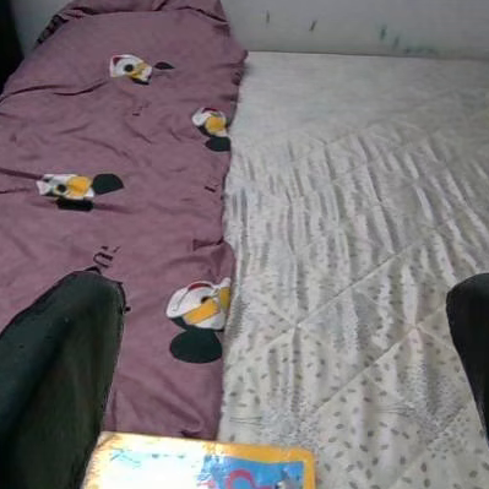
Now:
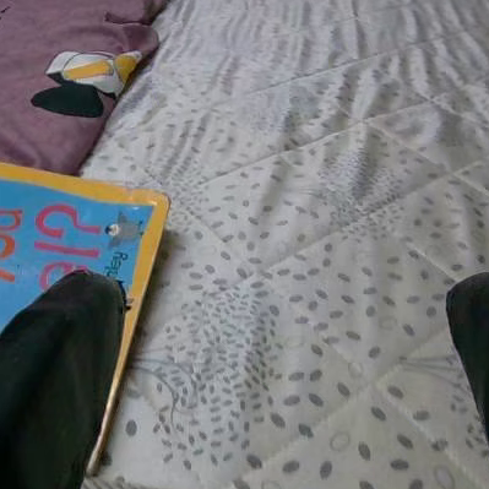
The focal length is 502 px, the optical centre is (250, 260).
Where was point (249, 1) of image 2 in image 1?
[289, 192]
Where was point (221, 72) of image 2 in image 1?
[293, 285]
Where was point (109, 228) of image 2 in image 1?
[277, 486]
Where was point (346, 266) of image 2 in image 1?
[441, 484]
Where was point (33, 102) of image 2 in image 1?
[173, 353]
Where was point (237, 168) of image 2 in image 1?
[335, 392]
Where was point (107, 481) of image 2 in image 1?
out of view
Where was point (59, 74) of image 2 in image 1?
[181, 318]
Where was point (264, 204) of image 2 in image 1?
[366, 429]
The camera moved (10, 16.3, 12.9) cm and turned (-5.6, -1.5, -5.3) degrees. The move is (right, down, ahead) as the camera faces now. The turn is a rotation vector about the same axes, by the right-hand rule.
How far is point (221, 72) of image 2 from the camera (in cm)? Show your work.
In image 1: (293, 285)
Lens distortion: small
With the camera's turn undone = (293, 285) rotated by (5.6, 1.5, 5.3) degrees = (306, 240)
Shift in y = 240 - 72 = 168 px
Pixels from centre = 240 - 260 = -20 px
Depth = (focal length * move down - pixels from centre * move ahead) / shift = (502 * 16.3 - (-20) * 12.9) / 168 = (8182.6 - (-258)) / 168 = 8440.6 / 168 = 50.2 cm
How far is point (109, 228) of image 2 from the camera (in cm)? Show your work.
In image 1: (277, 486)
Lens distortion: small
With the camera's turn undone = (277, 486) rotated by (5.6, 1.5, 5.3) degrees = (271, 432)
Shift in y = 432 - 228 = 204 px
Pixels from centre = 432 - 260 = 172 px
Depth = (focal length * move down - pixels from centre * move ahead) / shift = (502 * 16.3 - 172 * 12.9) / 204 = (8182.6 - 2218.8) / 204 = 5963.8 / 204 = 29.2 cm
